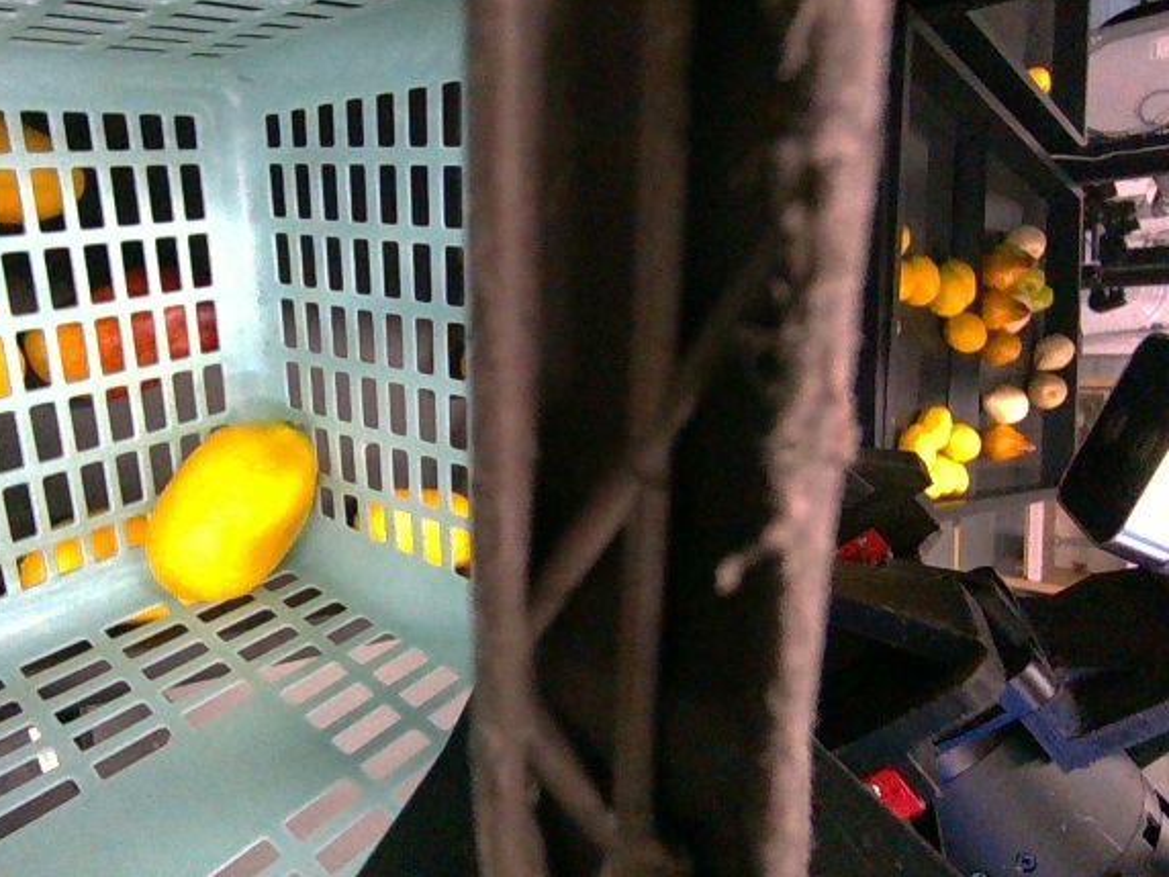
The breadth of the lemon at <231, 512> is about 5.5 cm.
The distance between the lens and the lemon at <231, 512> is 31.8 cm.
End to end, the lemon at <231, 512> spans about 8.1 cm.
